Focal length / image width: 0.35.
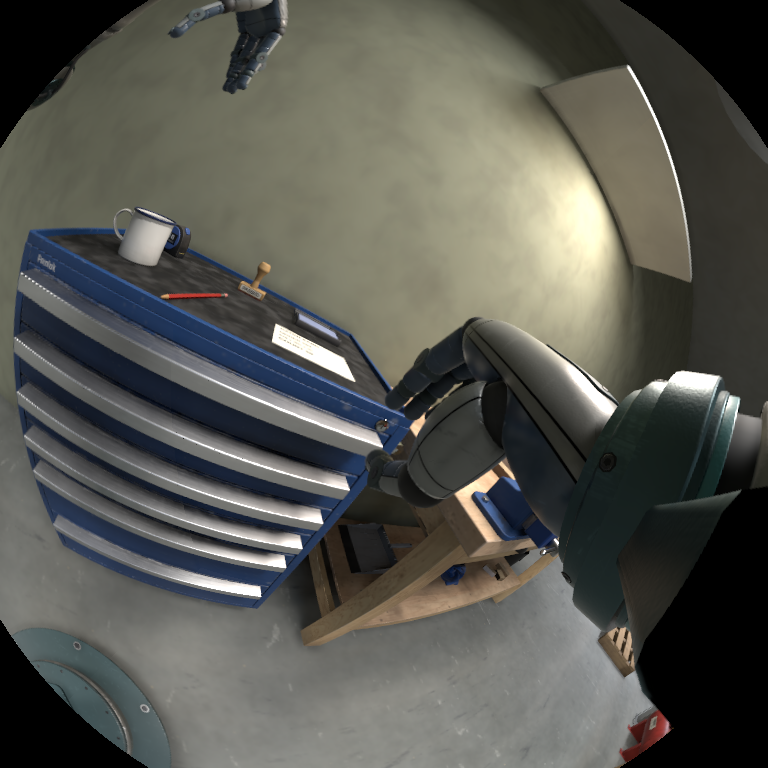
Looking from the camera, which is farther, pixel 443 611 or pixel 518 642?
pixel 518 642

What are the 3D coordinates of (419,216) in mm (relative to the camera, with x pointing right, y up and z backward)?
(106, 498, -697)

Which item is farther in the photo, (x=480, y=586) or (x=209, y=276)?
(x=480, y=586)

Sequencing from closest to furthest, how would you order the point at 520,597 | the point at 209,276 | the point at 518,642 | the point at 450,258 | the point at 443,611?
the point at 209,276, the point at 450,258, the point at 443,611, the point at 518,642, the point at 520,597

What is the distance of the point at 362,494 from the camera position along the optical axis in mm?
1157

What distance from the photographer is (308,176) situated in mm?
555

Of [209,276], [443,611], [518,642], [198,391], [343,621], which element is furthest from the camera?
[518,642]

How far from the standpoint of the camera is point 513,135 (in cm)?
61.4

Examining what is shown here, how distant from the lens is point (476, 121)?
0.57 meters

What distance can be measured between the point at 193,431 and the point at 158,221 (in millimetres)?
321

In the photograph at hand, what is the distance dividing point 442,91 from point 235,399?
1046 mm

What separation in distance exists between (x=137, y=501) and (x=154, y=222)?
436mm

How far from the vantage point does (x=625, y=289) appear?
118.0 centimetres

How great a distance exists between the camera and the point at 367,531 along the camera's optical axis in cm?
111.1

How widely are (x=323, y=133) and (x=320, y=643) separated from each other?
1.63m

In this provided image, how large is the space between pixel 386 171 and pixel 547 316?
0.89 metres

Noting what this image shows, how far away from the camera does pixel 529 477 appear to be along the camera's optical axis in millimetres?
58

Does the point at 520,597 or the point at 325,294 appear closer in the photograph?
the point at 325,294

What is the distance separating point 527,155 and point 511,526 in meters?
1.20

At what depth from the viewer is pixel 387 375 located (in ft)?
3.00

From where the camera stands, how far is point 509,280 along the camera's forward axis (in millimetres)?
893

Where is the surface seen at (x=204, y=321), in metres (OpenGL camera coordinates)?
(-0.204, 0.071, -0.256)

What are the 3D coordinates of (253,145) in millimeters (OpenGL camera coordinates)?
(-344, 629, -459)
